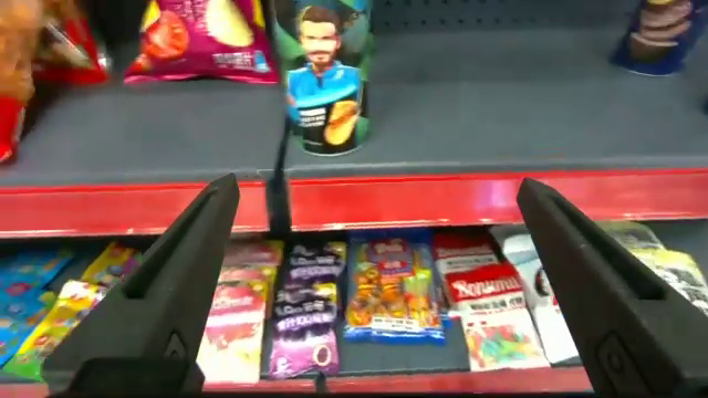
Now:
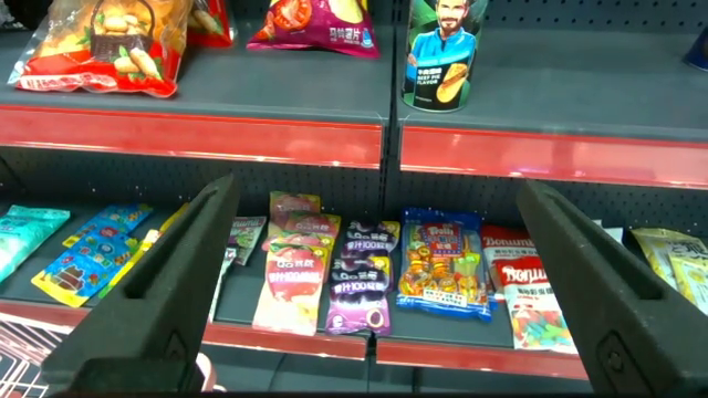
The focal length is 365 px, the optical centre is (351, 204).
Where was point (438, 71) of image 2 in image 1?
[322, 111]
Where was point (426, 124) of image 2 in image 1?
[316, 175]
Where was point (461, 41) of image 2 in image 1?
[341, 76]
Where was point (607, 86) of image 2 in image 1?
[531, 100]
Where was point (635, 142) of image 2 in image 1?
[557, 174]
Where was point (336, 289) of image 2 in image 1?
[280, 325]
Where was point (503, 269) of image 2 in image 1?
[455, 284]
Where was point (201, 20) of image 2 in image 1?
[59, 54]
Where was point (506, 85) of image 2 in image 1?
[418, 109]
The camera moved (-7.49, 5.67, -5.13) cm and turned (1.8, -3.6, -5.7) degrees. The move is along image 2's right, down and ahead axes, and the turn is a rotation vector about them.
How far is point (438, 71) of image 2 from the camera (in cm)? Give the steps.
Match in image 1: (322, 111)
Lens distortion: small
With the camera's turn undone = (322, 111) rotated by (-1.8, 3.6, 5.7) degrees = (354, 122)
Parallax in x = 354 - 438 = -84 px
Pixels from centre = 354 - 351 = 3 px
Depth = (focal length · move right - pixels from centre · move ahead) / parallax = (365 · (-7.49) - 3 · (-5.13)) / (-84) = (-2733.85 - (-15.39)) / (-84) = -2718.46 / (-84) = 32.4 cm
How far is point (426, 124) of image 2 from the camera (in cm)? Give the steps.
Match in image 1: (316, 175)
Lens distortion: small
With the camera's turn undone = (316, 175) rotated by (-1.8, 3.6, 5.7) degrees = (342, 184)
Parallax in x = 342 - 426 = -84 px
Pixels from centre = 342 - 351 = -9 px
Depth = (focal length · move right - pixels from centre · move ahead) / parallax = (365 · (-7.49) - (-9) · (-5.13)) / (-84) = (-2733.85 - 46.17) / (-84) = -2780.02 / (-84) = 33.1 cm
